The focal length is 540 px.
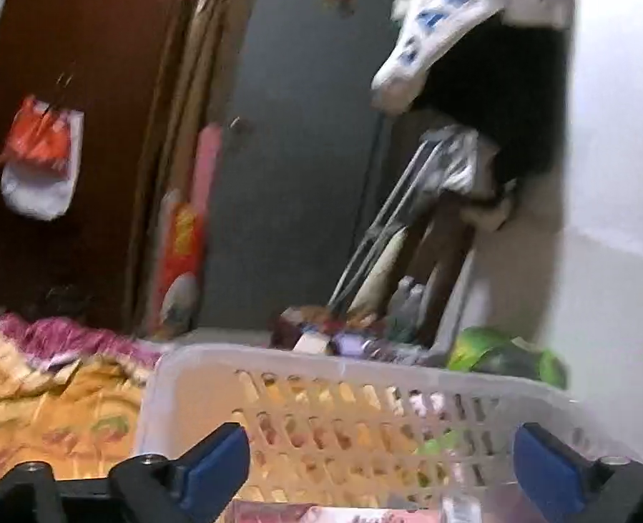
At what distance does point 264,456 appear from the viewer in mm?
305

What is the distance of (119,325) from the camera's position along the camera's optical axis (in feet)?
7.312

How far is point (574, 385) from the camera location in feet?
3.386

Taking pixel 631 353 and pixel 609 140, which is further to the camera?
pixel 609 140

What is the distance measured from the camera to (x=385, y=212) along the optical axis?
195.4 cm

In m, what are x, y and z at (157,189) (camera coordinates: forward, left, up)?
(2.397, 0.765, 0.343)

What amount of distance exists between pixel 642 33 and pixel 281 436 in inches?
45.34

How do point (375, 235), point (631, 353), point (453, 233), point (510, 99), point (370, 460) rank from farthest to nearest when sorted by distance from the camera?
point (375, 235) → point (453, 233) → point (510, 99) → point (631, 353) → point (370, 460)

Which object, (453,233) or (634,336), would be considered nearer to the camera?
(634,336)

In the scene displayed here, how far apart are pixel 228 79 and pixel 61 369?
185.5 centimetres

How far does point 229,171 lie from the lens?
2532 mm

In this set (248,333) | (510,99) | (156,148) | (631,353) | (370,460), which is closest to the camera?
(370,460)

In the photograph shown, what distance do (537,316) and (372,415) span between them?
101.0cm

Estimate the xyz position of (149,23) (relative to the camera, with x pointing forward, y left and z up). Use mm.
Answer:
(1990, 733, 997)

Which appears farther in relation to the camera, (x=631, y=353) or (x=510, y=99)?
(x=510, y=99)

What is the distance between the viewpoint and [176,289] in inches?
95.56

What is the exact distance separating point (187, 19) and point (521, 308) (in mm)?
2000

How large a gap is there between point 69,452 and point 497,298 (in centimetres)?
112.0

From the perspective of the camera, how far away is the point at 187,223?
2.417 m

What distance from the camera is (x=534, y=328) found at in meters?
1.217

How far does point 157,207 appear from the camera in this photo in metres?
2.379

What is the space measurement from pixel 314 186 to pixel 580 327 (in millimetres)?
1775

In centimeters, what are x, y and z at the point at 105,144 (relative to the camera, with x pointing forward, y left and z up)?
(207.1, 90.7, 49.7)
